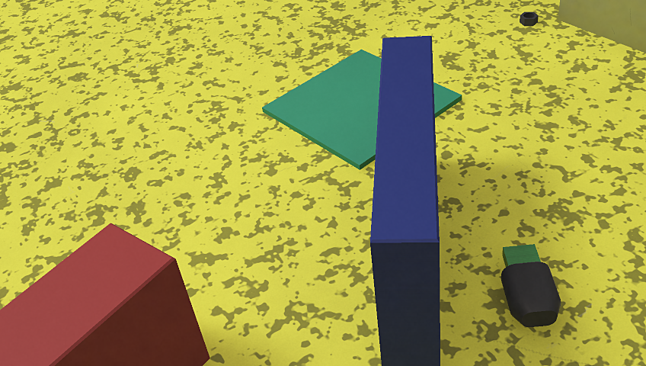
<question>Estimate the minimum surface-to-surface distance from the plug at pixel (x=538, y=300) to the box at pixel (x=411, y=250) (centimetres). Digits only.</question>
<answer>2.6</answer>
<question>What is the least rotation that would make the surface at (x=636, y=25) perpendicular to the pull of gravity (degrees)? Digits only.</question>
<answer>90</answer>
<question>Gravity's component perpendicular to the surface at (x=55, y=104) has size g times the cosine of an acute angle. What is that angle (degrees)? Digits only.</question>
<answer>0</answer>
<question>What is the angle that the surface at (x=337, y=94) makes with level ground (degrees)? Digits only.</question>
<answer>0</answer>
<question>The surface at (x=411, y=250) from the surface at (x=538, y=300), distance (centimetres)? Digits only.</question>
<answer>7.6</answer>
